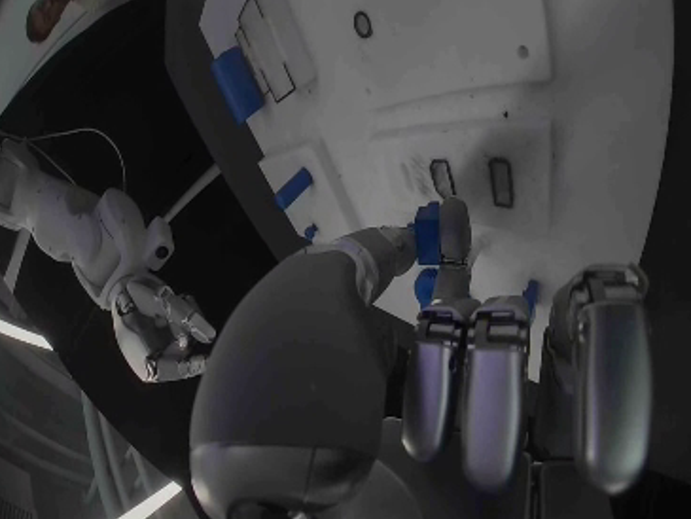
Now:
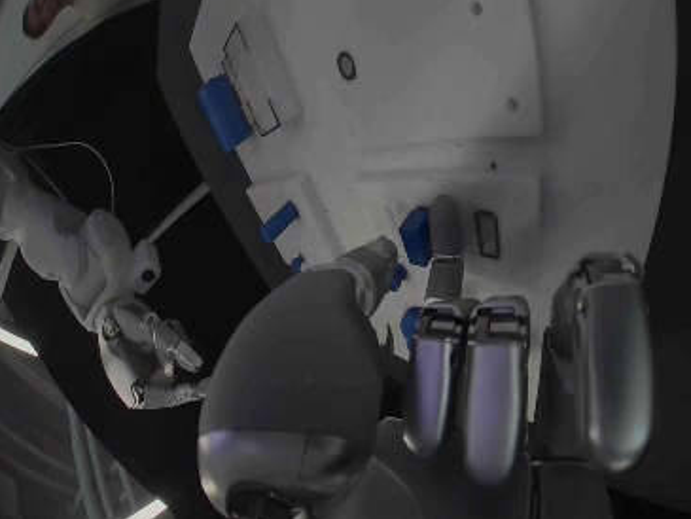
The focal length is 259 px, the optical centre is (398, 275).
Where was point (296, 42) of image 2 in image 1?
[311, 8]
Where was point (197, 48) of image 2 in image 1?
[207, 25]
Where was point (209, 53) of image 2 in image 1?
[220, 29]
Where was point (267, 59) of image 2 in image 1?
[282, 25]
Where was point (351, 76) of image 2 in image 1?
[367, 34]
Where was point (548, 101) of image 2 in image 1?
[556, 50]
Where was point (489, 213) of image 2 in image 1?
[503, 160]
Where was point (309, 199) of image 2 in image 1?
[323, 164]
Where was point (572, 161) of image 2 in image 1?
[581, 108]
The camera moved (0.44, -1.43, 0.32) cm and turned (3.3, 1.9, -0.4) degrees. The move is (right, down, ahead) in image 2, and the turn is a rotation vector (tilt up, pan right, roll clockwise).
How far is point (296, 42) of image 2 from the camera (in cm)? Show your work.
In image 1: (311, 8)
Lens distortion: too large to triangulate
Estimated depth ≈ 13.2 cm
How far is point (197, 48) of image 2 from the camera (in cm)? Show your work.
In image 1: (207, 25)
Lens distortion: too large to triangulate
Estimated depth ≈ 19.6 cm
